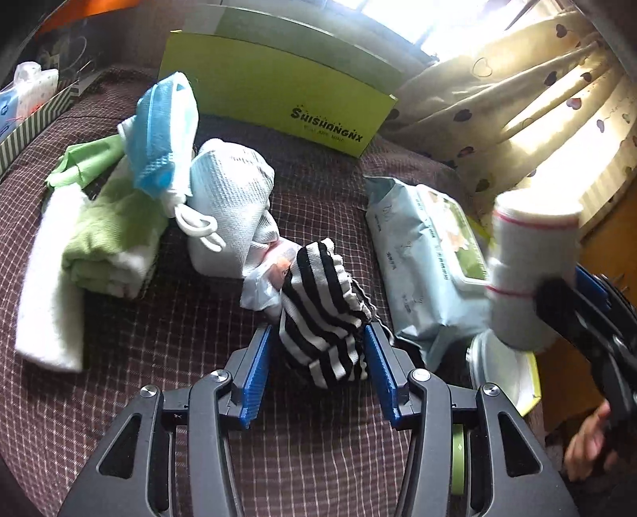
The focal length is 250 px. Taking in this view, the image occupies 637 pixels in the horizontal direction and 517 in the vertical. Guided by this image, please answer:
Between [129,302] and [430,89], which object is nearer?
[129,302]

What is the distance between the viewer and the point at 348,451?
0.369 feet

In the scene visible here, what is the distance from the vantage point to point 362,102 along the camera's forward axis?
0.230m

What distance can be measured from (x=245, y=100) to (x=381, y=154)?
19.8 cm

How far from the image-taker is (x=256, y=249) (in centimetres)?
12.3

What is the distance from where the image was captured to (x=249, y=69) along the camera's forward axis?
18.2cm

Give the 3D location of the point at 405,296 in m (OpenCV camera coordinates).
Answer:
(0.063, 0.021, 0.167)

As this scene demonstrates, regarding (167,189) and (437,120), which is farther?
(437,120)

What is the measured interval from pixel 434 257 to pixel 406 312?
0.044 meters

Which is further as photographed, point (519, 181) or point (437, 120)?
point (519, 181)

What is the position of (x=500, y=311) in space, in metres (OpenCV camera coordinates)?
(0.088, 0.021, 0.092)

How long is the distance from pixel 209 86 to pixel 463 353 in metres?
0.334

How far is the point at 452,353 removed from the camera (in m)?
0.149

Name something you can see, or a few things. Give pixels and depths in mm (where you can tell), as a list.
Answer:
- pale-blue wet-wipe pack (423, 255): 156 mm
- blue face mask (163, 131): 81 mm
- maroon checked worktop (119, 398)
- bunched black-and-white striped sock (322, 311): 106 mm

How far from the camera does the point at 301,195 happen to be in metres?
0.204

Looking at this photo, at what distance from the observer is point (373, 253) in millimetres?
204

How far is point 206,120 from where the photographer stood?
0.207m

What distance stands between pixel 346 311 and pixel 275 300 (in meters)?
0.034
